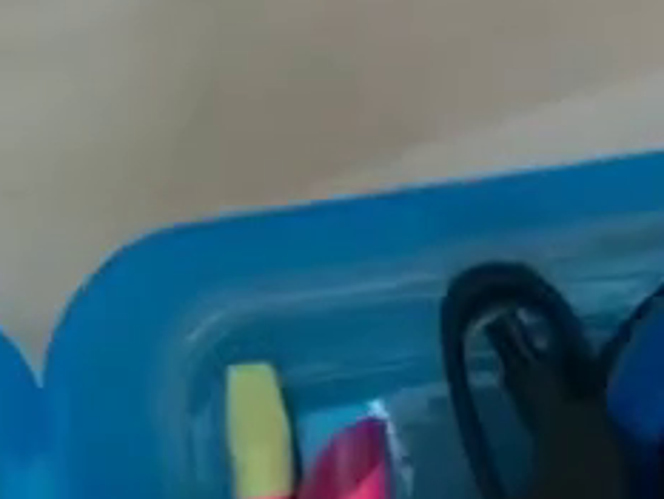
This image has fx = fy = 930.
Camera-to-black scissor handles near x=463, y=335 range?
0.158 m
How far is pixel x=534, y=121 from where the picture was taken?
0.186 m
how far away is pixel x=511, y=394 from the camera in this shot
0.154 m
